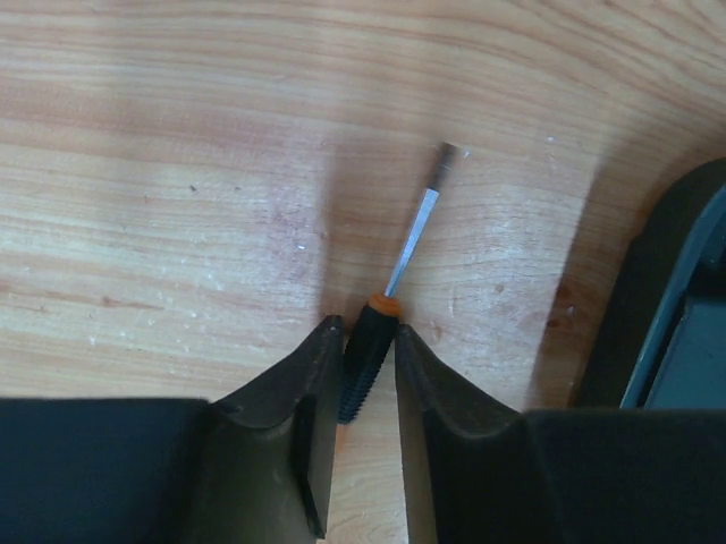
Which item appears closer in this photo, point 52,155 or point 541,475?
point 541,475

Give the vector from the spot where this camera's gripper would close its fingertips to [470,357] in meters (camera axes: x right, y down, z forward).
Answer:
(0.036, 0.010, 0.004)

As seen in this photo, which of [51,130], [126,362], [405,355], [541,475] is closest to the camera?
[541,475]

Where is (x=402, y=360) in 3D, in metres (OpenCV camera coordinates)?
(0.008, 0.021, 0.112)

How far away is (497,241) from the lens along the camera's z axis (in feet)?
0.465

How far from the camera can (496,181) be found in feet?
0.448

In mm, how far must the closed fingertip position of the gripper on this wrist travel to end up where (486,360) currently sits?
43

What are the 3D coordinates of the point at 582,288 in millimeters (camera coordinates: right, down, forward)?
(70, 4, 146)

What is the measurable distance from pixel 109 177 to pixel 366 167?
0.081 meters

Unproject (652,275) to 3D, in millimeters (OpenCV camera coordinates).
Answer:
(78, 0, 121)

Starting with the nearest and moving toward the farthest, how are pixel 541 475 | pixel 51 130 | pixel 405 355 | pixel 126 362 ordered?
1. pixel 541 475
2. pixel 405 355
3. pixel 51 130
4. pixel 126 362

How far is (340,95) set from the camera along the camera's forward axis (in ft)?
0.426

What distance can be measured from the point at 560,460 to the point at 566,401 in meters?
0.142

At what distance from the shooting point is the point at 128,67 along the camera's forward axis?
12.8cm

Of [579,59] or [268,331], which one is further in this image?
[268,331]

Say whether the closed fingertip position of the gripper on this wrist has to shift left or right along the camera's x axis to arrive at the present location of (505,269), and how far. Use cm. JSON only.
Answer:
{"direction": "right", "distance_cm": 4.5}

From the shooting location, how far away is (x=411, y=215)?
140 millimetres

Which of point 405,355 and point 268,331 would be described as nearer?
point 405,355

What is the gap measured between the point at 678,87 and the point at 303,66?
11.0 cm

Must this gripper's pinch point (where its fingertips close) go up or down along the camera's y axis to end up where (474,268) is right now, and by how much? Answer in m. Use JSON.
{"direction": "up", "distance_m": 0.021}

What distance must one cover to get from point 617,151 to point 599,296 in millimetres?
47

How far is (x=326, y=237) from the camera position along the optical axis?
14.2 centimetres

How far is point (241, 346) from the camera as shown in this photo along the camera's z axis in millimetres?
154

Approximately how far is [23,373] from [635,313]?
206mm

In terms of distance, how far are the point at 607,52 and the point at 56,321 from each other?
0.196m

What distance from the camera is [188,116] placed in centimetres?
13.2

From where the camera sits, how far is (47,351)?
0.511 feet
